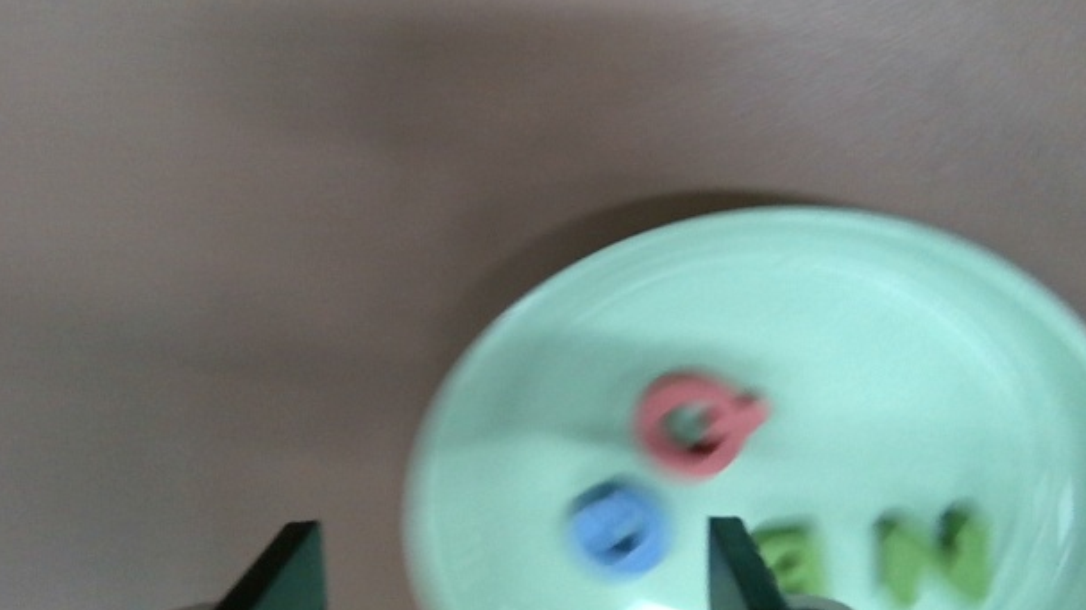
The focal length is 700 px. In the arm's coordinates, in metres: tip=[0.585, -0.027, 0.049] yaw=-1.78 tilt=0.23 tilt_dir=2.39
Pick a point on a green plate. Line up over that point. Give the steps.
Green plate: at (927, 378)
Spot straight below the gripper: (542, 428)
Gap right in the picture ≈ 0.110 m
Gap up in the picture ≈ 0.021 m
Picture right, in the arm's axes = (cos(yaw), sin(yaw)) = (cos(-1.78), sin(-1.78)) = (-0.208, -0.978)
Picture up, in the arm's axes = (-sin(yaw), cos(yaw)) = (0.978, -0.208)
Move = gap right · picture right + gap up · picture up = 0.110 · (-0.208, -0.978) + 0.021 · (0.978, -0.208) = (-0.002, -0.112) m
Target = tip + move = (0.585, -0.027) + (-0.002, -0.112) = (0.583, -0.139) m
Distance to move = √((-0.002)² + (-0.112)²) = 0.112 m
Lined up already (within 0.02 m)? 0.112 ≥ 0.02, so no
